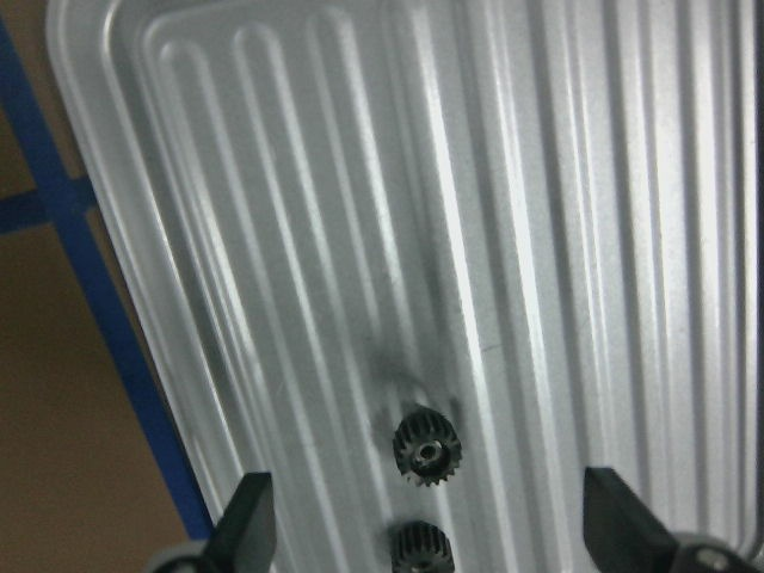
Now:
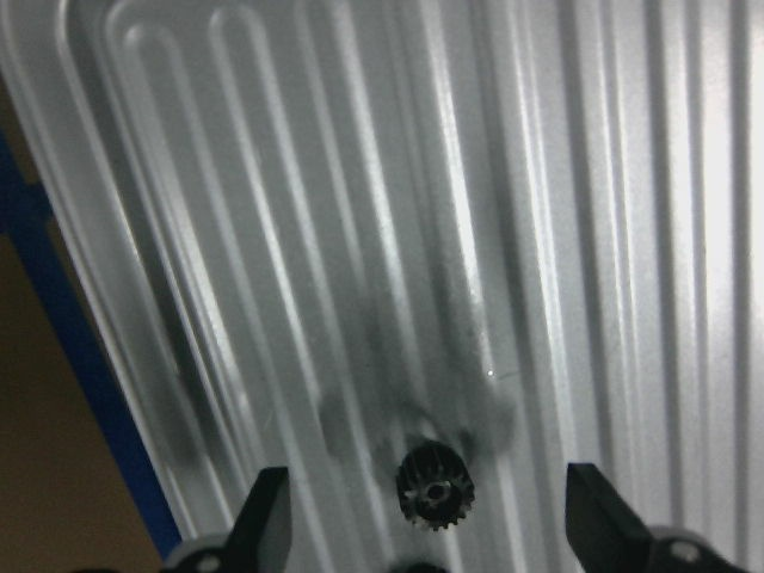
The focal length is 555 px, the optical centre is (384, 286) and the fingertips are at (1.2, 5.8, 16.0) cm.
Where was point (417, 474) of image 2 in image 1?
[411, 435]
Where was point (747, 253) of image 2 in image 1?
[698, 238]
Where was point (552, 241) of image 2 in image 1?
[527, 228]
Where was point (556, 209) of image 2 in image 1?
[531, 200]
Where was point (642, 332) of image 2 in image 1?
[608, 309]
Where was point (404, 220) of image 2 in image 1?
[399, 210]
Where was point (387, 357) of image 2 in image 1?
[384, 331]
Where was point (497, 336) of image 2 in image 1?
[481, 312]
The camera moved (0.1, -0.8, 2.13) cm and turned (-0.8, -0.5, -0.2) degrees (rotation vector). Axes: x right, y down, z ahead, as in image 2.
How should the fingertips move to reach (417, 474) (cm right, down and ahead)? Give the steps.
In image 1: (411, 435)
Lens distortion: small
Without the rotation = (411, 435) rotated by (0.8, 0.5, 0.2) degrees = (415, 427)
Shift in y = 427 − 474 = -47 px
Pixels from centre = 427 − 286 = 141 px
Depth = (focal length × move down − pixels from centre × move ahead) / shift = (555 × (-0.8) − 141 × 2.13) / (-47) = (-444 − 300.33) / (-47) = -744.33 / (-47) = 15.8 cm
Right of the camera = (x − centre x) × depth / focal length = (417 − 384) × 15.8 / 555 = 0.9 cm
Down from the camera = (y − centre y) × depth / focal length = (474 − 286) × 15.8 / 555 = 5.4 cm
Offset = (right, down, depth) − fingertips = (0.9, 5.4, 15.8) − (1.2, 5.8, 16.0) = (-0.3, -0.4, -0.2) cm
If I closed now, would that point be between the fingertips? yes
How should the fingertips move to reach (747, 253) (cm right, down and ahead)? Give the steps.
In image 1: (698, 238)
Lens distortion: small
Without the rotation = (698, 238) rotated by (0.8, 0.5, 0.2) degrees = (705, 231)
Shift in x = 705 − 747 = -42 px
Pixels from centre = 705 − 384 = 321 px
Depth = (focal length × move right − pixels from centre × move ahead) / shift = (555 × 0.1 − 321 × 2.13) / (-42) = (55.5 − 683.73) / (-42) = -628.23 / (-42) = 15.0 cm
Right of the camera = (x − centre x) × depth / focal length = (747 − 384) × 15.0 / 555 = 9.8 cm
Down from the camera = (y − centre y) × depth / focal length = (253 − 286) × 15.0 / 555 = -0.9 cm
Offset = (right, down, depth) − fingertips = (9.8, -0.9, 15.0) − (1.2, 5.8, 16.0) = (8.6, -6.7, -1.0) cm
If I closed now, would that point be between the fingertips? no
